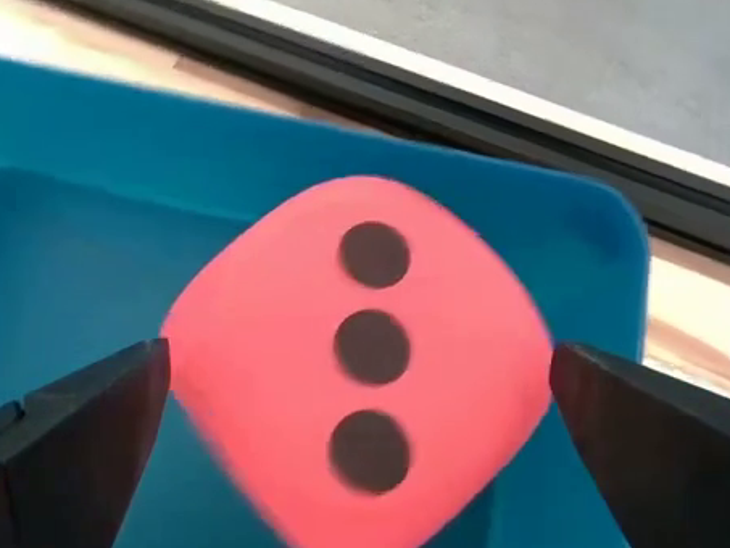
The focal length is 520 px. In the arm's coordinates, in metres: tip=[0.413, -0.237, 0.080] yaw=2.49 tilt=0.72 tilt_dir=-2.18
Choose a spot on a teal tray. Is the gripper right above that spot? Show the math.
Teal tray: pixel (24, 194)
Spot straight below the gripper: (350, 405)
Offset right in the picture ≈ -0.136 m
Offset up in the picture ≈ 0.086 m
Picture right, in the arm's axes = (cos(yaw), sin(yaw)) = (cos(2.49), sin(2.49)) = (-0.795, 0.606)
Picture up, in the arm's axes = (-sin(yaw), cos(yaw)) = (-0.606, -0.795)
Move = offset right * picture right + offset up * picture up = -0.136 * (-0.795, 0.606) + 0.086 * (-0.606, -0.795) = (0.056, -0.151) m
Goal = tip + move = (0.413, -0.237) + (0.056, -0.151) = (0.469, -0.388) m
Length of the move = sqrt(0.056^2 + (-0.151)^2) = 0.161 m
Lined up (within 0.02 m)? 0.161 >= 0.02, so no
